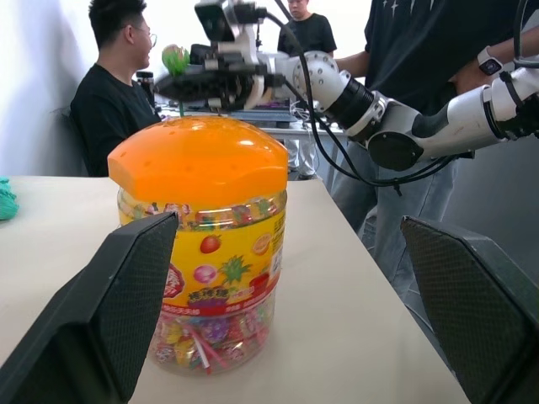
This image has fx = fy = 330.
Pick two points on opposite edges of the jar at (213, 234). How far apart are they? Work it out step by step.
Real size ~ 21.1 cm
Opposite edges: (188, 117), (241, 362)
Size in the image = sqrt((241 - 188)**2 + (362 - 117)**2) = 251 px
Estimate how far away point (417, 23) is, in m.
0.841
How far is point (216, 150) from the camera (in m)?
0.213
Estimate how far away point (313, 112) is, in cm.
44.1
